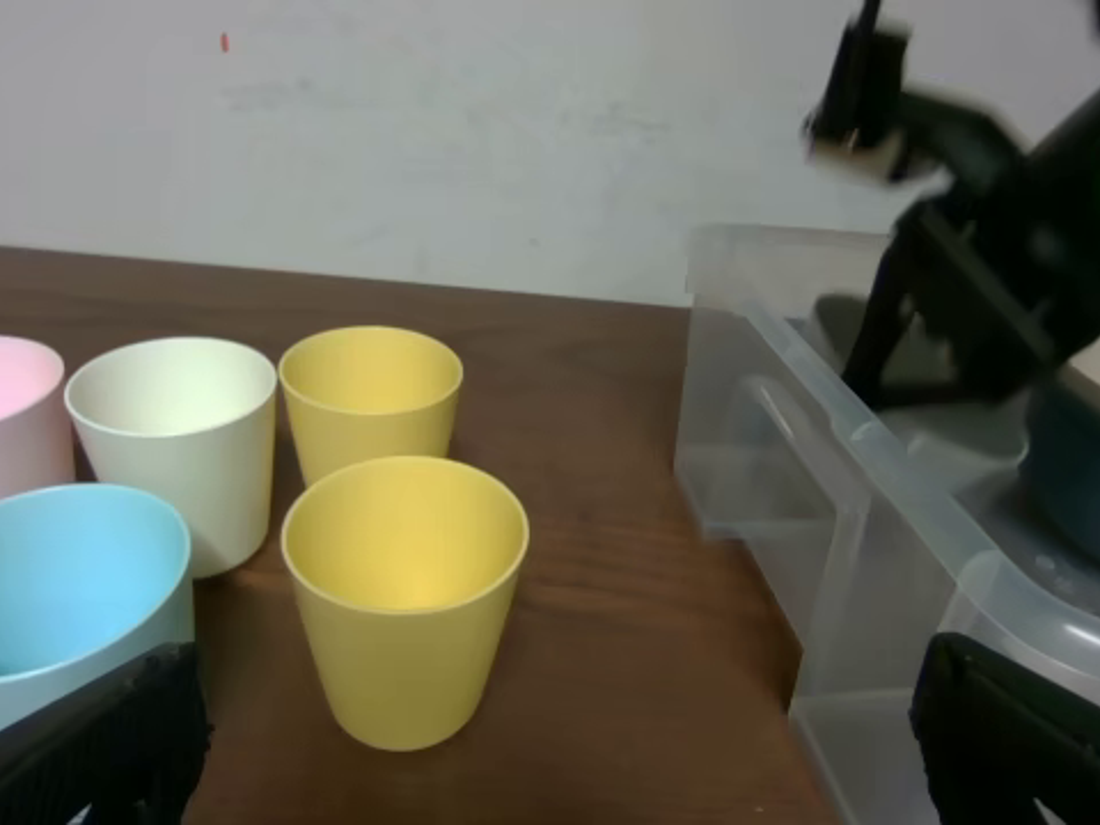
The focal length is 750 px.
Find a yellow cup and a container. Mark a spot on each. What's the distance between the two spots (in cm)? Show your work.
Yellow cup: at (406, 535), depth ≈ 27.3 cm
Container: at (904, 551), depth ≈ 20.0 cm
Offset across the image ≈ 14.8 cm
Depth offset = 27.3 − 20.0 = 7.3 cm
Distance = √(offset across the image² + depth offset²) = √(14.8² + 7.3²) = 16.5 cm
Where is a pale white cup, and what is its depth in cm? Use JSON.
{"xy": [170, 399], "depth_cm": 32.5}
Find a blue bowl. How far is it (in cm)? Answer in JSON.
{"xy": [40, 592], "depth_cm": 23.8}
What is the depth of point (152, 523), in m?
0.233
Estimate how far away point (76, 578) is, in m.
0.243
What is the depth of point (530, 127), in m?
0.538
